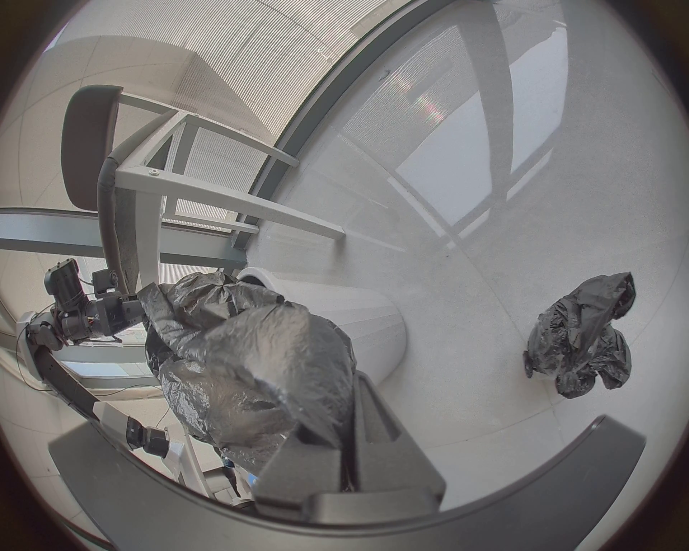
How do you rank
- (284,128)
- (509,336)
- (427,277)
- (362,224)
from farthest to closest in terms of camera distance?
(284,128), (362,224), (427,277), (509,336)

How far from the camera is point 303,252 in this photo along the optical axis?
51.1 centimetres

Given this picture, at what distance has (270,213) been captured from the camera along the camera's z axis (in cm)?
28.9

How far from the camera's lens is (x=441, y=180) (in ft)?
0.888

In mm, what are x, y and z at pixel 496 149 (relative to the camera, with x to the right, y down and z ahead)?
(242, -201, 206)

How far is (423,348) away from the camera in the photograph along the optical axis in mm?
283

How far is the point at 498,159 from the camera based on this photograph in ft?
0.675

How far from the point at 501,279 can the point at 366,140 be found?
406 millimetres

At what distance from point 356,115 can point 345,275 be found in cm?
43.9

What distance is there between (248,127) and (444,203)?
0.668 metres

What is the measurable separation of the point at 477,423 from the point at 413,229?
0.344m

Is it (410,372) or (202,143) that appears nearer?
(410,372)

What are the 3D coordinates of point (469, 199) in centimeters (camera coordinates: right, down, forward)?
(19.4, -11.7, 24.1)

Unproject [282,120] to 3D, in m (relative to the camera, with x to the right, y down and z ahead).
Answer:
(-0.219, -0.549, 0.522)

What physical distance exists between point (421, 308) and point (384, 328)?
82 millimetres

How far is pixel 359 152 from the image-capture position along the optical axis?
39.6 centimetres

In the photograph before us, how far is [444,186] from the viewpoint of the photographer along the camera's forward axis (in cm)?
26.9

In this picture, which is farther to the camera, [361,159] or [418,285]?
[361,159]

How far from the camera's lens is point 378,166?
0.359m

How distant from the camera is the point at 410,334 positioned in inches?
11.86

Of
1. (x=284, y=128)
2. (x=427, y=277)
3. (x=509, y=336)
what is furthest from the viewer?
(x=284, y=128)

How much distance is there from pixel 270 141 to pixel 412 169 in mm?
557

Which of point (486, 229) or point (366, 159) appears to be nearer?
point (486, 229)
